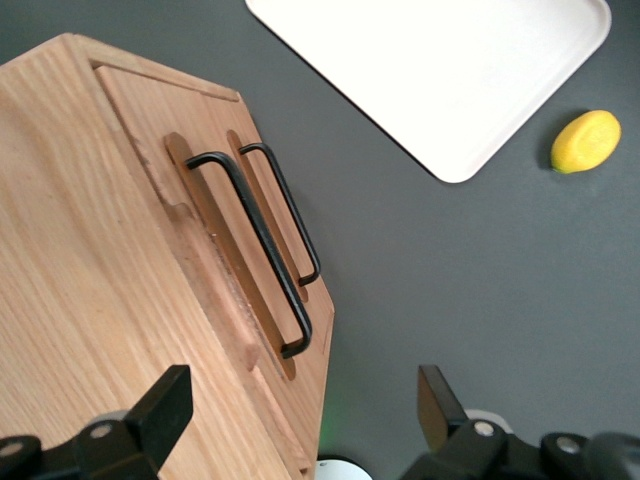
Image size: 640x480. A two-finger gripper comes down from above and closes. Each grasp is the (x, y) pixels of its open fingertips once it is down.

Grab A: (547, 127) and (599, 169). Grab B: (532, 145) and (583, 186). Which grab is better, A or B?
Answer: A

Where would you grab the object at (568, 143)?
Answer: [[560, 176], [595, 106]]

